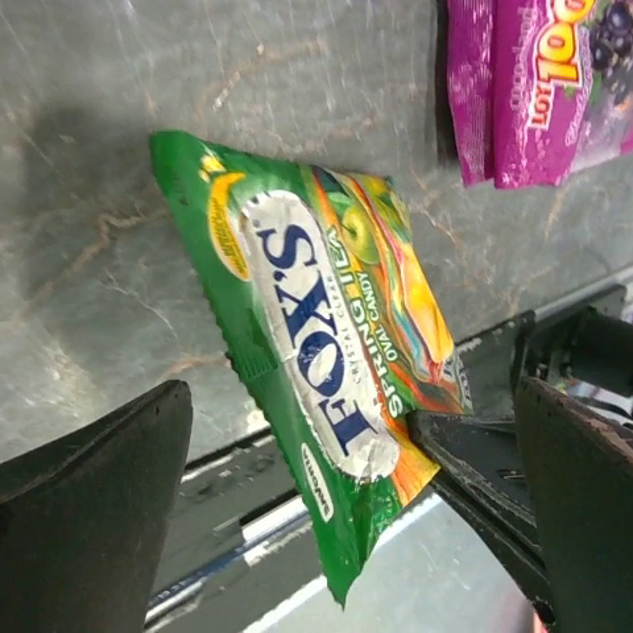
If someone slid the glossy purple grape-printed pouch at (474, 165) farther out on the gripper's same side, would it move left or right as seen by the camera? right
If the glossy purple grape-printed pouch were slid sideways to the nearer side edge of the photo, which edge would it reach, left or right? right
